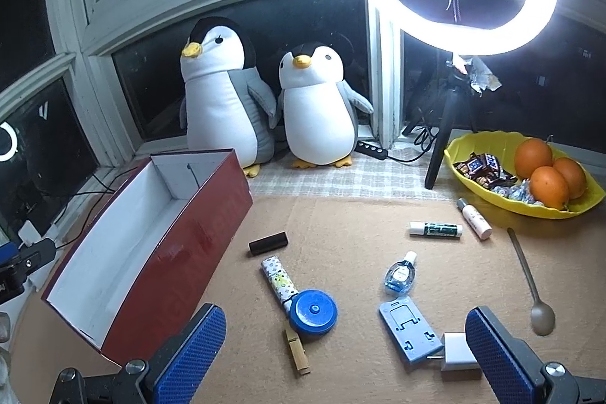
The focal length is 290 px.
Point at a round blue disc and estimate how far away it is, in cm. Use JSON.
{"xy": [313, 312], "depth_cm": 28.8}
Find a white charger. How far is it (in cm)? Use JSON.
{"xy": [457, 356], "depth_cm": 23.3}
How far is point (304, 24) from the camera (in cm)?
42.2
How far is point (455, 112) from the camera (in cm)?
38.7
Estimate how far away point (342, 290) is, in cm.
32.4
